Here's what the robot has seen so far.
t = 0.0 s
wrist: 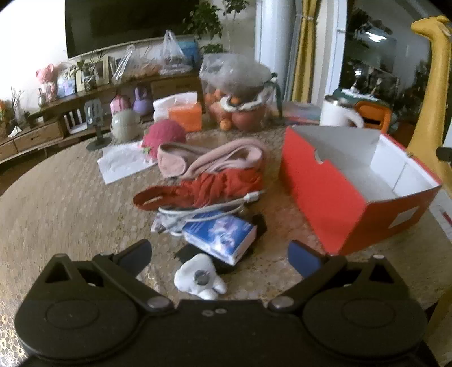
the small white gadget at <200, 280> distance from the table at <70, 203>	12.4 in.
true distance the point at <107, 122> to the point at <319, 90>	73.1 in.
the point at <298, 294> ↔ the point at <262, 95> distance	21.7 in.
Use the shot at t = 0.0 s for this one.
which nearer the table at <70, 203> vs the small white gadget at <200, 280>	The small white gadget.
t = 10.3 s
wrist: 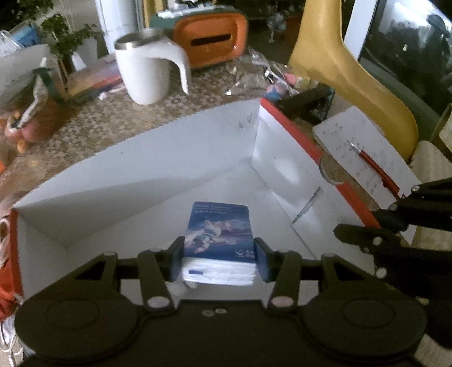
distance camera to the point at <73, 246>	8.1 in.
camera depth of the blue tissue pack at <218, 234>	5.5 in.
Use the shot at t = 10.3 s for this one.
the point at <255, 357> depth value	1.5 in.
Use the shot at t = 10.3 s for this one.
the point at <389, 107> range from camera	22.4 in.
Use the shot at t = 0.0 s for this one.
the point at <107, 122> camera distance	61.4 in.
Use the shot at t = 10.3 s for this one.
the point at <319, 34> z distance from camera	22.4 in.
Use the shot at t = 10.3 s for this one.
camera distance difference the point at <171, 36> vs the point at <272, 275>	8.4 in.
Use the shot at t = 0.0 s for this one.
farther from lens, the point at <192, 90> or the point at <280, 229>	The point at <192, 90>.
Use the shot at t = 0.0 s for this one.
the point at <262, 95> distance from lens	20.5 in.
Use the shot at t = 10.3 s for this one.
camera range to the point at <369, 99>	23.6 in.
